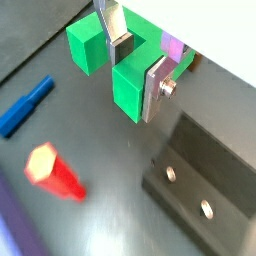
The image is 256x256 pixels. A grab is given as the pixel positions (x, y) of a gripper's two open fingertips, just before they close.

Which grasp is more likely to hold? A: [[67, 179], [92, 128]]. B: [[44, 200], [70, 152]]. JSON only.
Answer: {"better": "B", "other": "finger_hits_object"}

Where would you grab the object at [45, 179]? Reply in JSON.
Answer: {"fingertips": [[42, 204], [72, 149]]}

